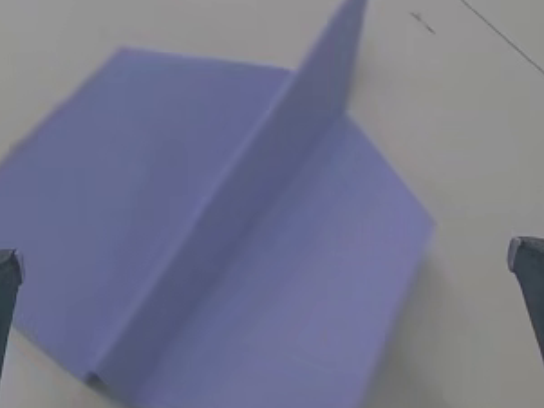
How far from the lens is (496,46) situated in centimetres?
24.0

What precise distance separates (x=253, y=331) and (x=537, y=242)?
0.070 metres

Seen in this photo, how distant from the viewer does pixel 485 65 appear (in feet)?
0.768

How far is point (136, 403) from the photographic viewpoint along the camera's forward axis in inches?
5.59

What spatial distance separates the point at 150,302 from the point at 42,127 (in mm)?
60

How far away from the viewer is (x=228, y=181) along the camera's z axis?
14.8 cm

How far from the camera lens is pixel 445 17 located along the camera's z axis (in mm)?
242

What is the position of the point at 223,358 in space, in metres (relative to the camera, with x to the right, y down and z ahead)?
(-0.011, 0.033, 0.150)

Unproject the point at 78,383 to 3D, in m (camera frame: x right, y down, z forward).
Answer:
(-0.039, 0.036, 0.141)

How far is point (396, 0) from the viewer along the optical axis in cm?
24.0

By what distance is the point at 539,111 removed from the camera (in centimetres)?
22.9

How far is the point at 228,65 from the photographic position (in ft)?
0.639

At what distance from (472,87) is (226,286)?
0.371ft

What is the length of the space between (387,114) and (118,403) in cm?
11.3

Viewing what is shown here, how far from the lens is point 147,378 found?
0.146 metres

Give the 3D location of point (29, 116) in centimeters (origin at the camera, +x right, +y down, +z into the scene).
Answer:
(-6.2, -2.2, 17.7)
